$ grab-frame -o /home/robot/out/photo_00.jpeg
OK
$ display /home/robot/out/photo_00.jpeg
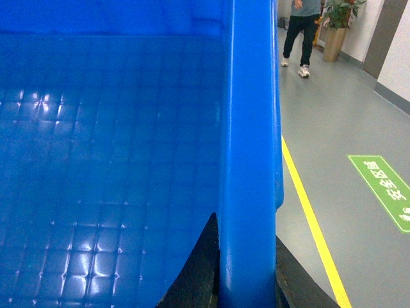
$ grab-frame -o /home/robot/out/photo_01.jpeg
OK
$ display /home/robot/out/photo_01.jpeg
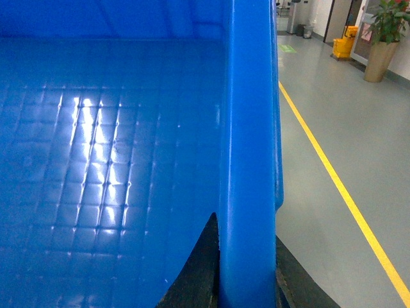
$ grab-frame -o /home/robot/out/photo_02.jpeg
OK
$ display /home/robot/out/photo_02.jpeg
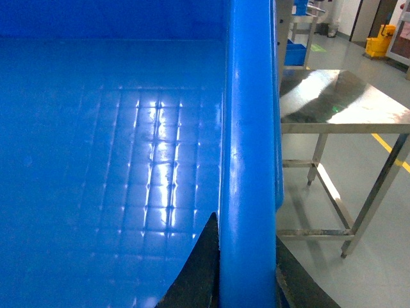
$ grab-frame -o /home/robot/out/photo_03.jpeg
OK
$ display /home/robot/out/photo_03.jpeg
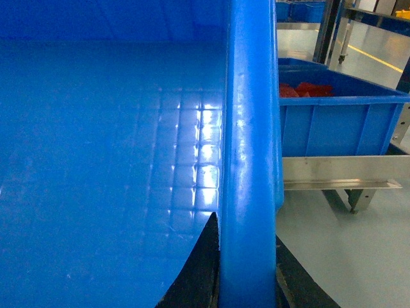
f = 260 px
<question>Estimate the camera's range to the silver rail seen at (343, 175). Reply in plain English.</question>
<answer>73.9 cm.</answer>
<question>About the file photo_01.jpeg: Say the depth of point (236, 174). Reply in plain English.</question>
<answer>That's 7.8 cm.</answer>
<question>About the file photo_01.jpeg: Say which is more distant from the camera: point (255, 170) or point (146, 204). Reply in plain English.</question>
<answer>Point (146, 204), it's more distant.</answer>
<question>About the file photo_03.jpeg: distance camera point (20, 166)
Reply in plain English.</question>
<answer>Its depth is about 25.4 cm.</answer>
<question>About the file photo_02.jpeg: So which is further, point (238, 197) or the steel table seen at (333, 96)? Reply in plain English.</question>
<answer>The steel table seen at (333, 96) is the more distant one.</answer>
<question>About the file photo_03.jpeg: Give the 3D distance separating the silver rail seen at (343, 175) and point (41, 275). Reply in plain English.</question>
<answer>Looks like 74.6 cm.</answer>
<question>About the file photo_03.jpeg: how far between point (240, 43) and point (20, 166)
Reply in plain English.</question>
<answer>It's about 25.9 cm.</answer>
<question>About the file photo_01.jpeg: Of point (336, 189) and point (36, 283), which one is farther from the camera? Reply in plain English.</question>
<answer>It's point (336, 189).</answer>
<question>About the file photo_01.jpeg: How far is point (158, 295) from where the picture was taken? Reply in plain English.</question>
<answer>Around 20.8 cm.</answer>
